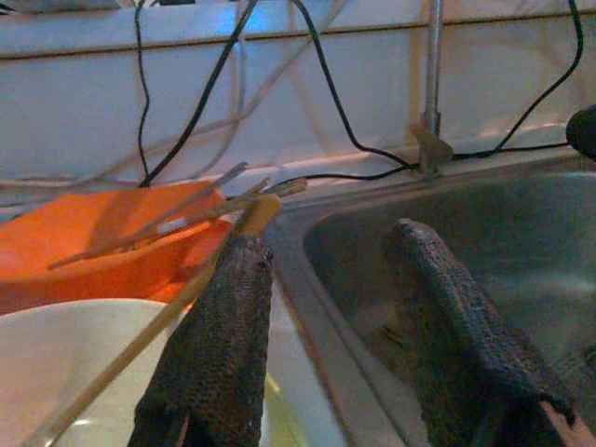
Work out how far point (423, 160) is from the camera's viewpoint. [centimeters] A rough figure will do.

Roughly 52 centimeters

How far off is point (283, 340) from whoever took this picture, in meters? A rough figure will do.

Roughly 0.25 meters

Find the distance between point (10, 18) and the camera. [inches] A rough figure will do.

Roughly 15 inches

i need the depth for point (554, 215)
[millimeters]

Roughly 542 millimeters

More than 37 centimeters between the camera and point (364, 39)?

Yes

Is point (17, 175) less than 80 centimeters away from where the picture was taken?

Yes

